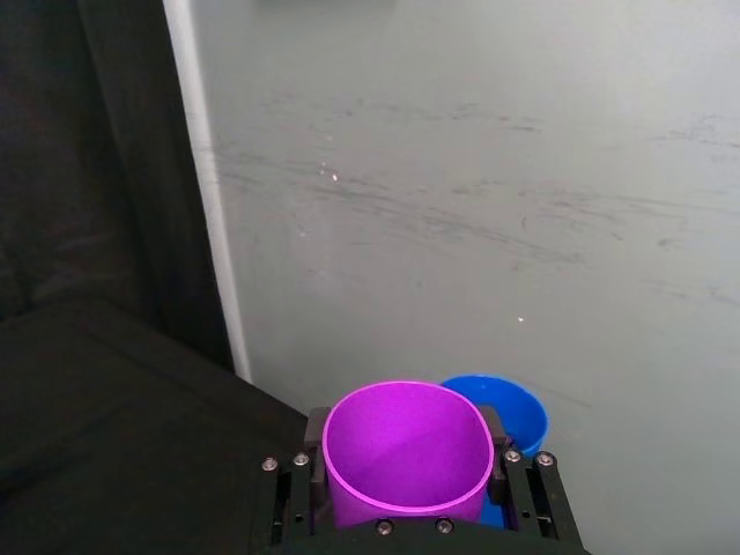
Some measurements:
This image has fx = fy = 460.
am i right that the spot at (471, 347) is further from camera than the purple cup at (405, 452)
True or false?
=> true
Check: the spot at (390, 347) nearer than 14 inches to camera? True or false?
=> false
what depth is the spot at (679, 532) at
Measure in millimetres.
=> approx. 557 millimetres
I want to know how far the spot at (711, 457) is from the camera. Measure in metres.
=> approx. 0.501 metres
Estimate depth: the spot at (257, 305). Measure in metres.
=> approx. 0.996 metres
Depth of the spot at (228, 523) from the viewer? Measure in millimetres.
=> approx. 375 millimetres
